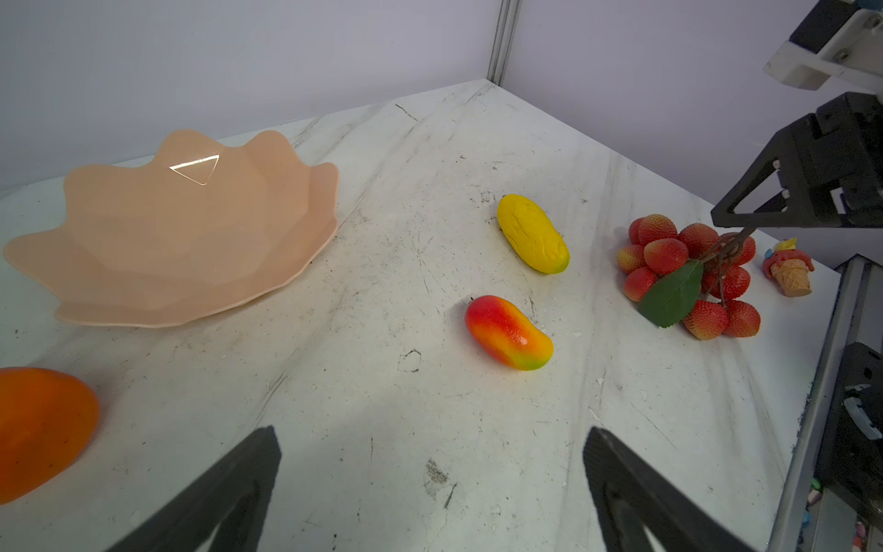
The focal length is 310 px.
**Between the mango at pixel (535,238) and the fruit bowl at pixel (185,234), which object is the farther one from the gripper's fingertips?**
the fruit bowl

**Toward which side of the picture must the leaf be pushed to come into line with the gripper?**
left

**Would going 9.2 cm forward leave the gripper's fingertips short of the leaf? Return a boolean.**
true

